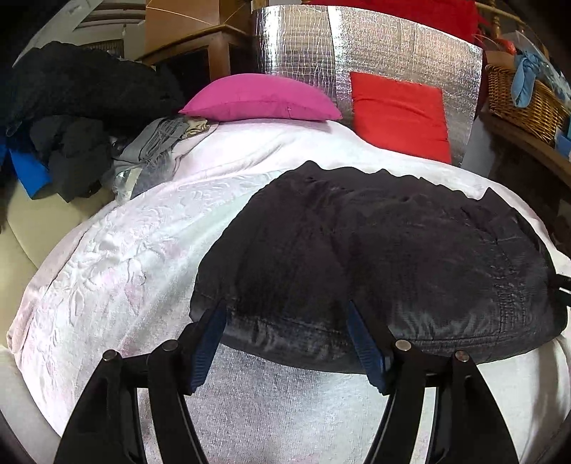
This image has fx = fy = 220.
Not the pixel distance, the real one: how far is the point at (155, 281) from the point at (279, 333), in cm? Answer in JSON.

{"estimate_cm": 17.3}

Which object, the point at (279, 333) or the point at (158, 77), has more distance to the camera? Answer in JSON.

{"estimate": "point at (158, 77)"}

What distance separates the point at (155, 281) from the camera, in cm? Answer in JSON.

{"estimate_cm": 21.6}

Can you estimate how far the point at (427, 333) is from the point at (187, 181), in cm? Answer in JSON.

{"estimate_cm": 48.7}

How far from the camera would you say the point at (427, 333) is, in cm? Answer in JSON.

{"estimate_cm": 11.4}

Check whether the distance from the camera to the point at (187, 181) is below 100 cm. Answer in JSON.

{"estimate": true}

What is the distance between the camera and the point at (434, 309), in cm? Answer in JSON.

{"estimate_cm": 12.3}

